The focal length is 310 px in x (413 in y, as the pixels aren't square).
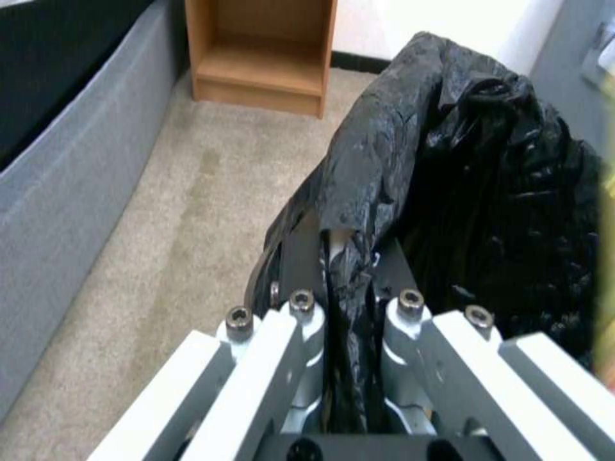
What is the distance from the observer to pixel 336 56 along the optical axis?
3.851ft

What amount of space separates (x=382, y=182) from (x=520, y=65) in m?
1.398

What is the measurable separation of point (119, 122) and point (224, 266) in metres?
0.285

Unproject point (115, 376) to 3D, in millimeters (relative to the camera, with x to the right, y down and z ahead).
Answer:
(-283, 165, 460)

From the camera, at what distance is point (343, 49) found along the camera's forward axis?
116.6cm

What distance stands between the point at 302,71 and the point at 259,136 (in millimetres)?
237

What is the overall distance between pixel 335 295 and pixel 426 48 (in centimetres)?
10.8

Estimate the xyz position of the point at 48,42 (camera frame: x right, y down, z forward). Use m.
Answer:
(-0.383, -0.206, 0.461)

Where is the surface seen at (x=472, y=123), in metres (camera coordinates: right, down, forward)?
(0.086, -0.041, 0.163)

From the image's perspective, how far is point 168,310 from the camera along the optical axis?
0.534 m

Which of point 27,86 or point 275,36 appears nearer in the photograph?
point 27,86

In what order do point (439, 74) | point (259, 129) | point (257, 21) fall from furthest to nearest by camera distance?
point (257, 21)
point (259, 129)
point (439, 74)

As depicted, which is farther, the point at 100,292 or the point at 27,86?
the point at 100,292

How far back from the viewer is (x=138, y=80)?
662mm

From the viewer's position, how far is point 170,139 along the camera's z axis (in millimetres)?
807

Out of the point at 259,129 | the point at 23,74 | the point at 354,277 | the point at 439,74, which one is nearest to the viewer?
the point at 354,277

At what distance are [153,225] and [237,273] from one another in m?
0.196

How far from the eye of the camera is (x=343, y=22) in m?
1.113

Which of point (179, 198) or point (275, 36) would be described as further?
point (275, 36)

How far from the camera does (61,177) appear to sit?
45.4 centimetres

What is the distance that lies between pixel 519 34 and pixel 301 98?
2.757 ft

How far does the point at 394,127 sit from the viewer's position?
0.400 ft

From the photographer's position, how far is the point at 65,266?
0.482m
